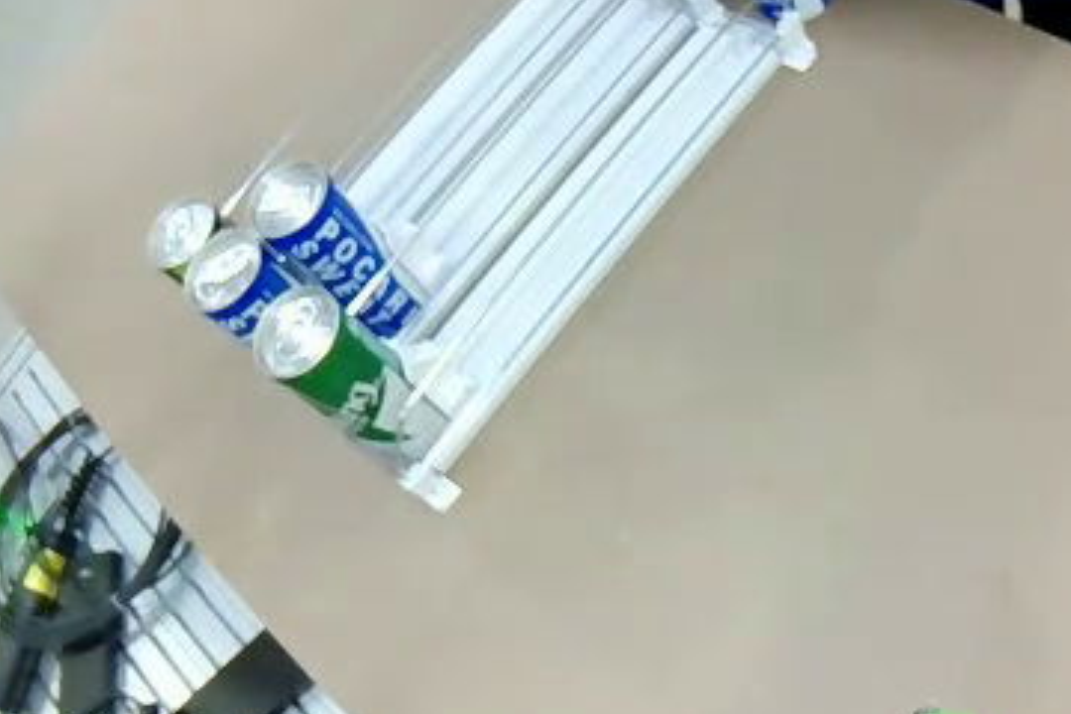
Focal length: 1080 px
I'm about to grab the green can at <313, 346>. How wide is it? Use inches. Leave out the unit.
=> 1.9
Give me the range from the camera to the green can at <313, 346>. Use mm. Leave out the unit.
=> 525
